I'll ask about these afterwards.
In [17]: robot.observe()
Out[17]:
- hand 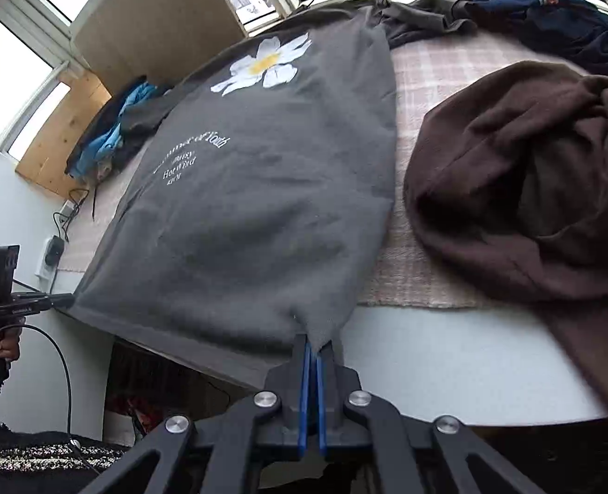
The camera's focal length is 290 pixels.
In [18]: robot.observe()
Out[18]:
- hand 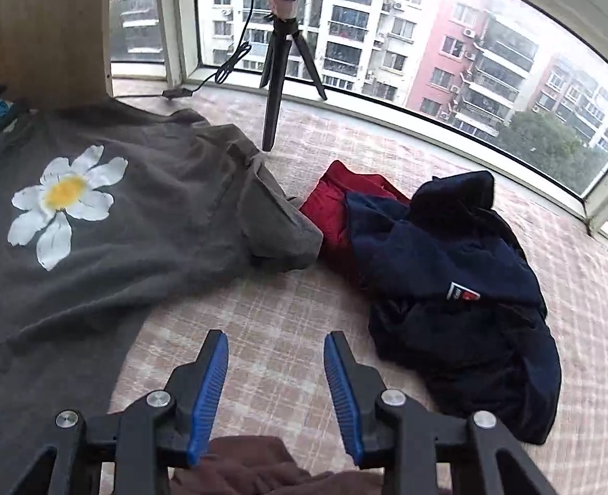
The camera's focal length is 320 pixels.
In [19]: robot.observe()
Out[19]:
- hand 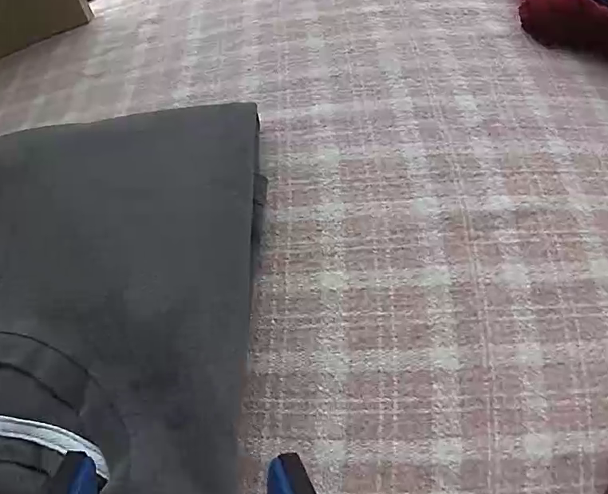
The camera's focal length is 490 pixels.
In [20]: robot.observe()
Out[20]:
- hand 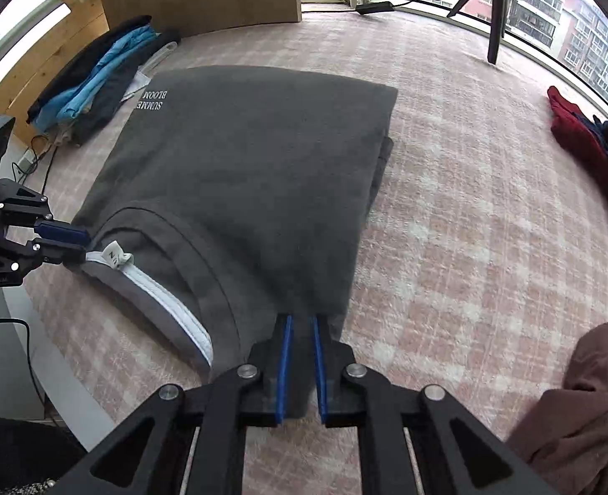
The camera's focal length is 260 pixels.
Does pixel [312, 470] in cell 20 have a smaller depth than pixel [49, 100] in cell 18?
yes

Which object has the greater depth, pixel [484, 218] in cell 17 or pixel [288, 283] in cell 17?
pixel [288, 283] in cell 17

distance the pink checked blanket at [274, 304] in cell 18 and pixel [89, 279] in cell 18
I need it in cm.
about 20.5 centimeters

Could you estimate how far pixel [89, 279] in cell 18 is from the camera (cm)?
about 28.5 centimeters

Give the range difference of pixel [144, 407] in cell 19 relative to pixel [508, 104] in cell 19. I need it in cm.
about -9.0 centimeters

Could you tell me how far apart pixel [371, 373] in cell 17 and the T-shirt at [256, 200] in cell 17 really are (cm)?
about 14.9 centimeters

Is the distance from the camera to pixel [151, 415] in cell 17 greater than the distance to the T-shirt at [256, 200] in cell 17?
yes

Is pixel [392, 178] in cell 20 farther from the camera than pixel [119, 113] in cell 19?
no

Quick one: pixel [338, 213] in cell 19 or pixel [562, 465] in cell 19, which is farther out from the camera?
pixel [338, 213] in cell 19

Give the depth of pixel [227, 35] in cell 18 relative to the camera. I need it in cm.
about 47.0 centimeters

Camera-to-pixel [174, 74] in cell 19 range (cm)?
about 35.0 centimeters

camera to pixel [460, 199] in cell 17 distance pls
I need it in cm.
about 14.4 centimeters

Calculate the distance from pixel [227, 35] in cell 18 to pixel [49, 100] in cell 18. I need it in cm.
about 40.2 centimeters

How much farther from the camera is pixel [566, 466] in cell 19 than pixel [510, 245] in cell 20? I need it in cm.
2.7 centimeters

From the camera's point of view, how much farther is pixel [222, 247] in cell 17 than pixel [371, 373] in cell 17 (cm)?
about 4.8 centimeters

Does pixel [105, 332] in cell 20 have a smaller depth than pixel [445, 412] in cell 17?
no

